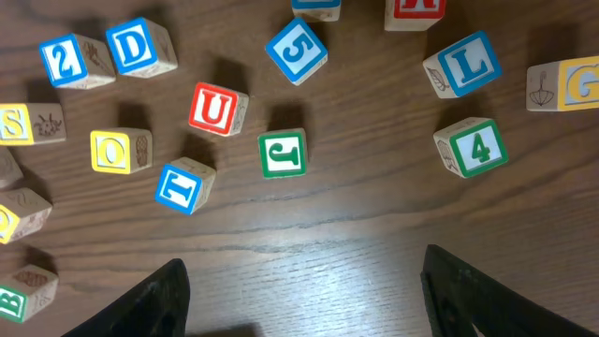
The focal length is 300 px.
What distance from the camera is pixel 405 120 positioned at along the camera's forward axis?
0.224 m

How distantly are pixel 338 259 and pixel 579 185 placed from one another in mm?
186

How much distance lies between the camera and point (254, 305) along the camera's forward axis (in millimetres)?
266

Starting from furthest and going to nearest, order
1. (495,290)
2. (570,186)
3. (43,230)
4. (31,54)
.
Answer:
(43,230)
(31,54)
(570,186)
(495,290)

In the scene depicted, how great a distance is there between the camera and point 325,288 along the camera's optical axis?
0.256 metres

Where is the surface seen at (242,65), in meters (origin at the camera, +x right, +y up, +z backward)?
(-0.040, 0.077, -0.228)

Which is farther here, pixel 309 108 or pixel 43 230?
pixel 43 230

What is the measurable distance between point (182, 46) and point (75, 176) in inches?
5.77

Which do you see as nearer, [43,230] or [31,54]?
[31,54]

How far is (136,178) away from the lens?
254mm

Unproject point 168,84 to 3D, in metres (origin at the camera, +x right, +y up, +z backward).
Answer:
(-0.099, 0.064, -0.235)

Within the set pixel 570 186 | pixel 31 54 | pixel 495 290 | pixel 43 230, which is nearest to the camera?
pixel 495 290

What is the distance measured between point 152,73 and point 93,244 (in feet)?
0.539

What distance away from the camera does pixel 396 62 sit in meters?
0.217

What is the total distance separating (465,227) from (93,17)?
0.330 metres

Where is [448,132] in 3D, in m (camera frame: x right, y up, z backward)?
(0.103, 0.023, -0.205)

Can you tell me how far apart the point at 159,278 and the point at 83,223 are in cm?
24.2

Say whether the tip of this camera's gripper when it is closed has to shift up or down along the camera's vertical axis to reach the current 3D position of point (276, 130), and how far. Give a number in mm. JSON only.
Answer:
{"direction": "up", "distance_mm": 63}

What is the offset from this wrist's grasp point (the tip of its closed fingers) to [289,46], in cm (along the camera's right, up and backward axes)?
(-0.4, 11.1, -9.7)

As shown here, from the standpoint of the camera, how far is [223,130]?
0.207 m

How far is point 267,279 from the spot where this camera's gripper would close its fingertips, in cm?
17.8

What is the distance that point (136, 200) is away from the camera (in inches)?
10.14

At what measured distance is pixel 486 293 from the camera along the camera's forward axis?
64mm

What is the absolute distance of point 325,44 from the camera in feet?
0.718

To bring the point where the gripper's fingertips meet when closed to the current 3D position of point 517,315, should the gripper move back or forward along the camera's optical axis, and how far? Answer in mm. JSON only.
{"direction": "back", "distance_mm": 39}

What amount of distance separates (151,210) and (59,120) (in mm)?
103

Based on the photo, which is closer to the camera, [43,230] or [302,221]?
[302,221]
